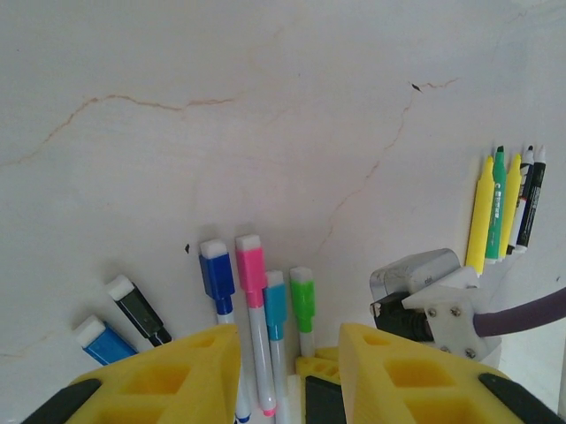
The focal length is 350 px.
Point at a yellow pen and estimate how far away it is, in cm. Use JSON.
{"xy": [514, 176], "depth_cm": 37.7}
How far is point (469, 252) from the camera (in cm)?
34.7
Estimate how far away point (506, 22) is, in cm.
35.9
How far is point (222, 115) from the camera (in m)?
0.186
